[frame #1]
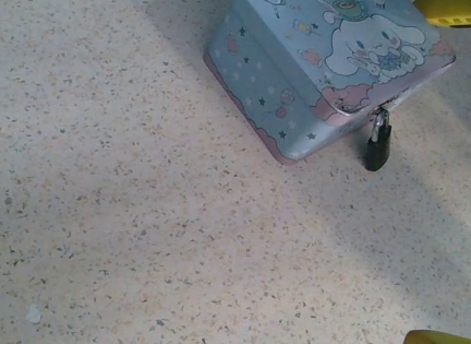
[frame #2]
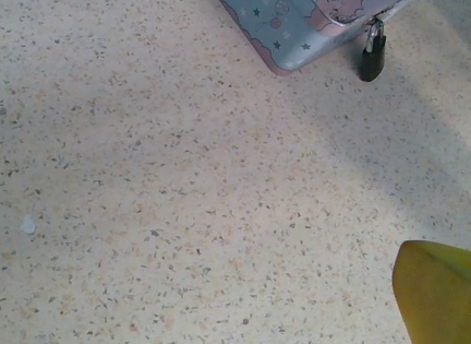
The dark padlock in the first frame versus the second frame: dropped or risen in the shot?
dropped
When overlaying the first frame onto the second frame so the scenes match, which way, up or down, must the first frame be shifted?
up
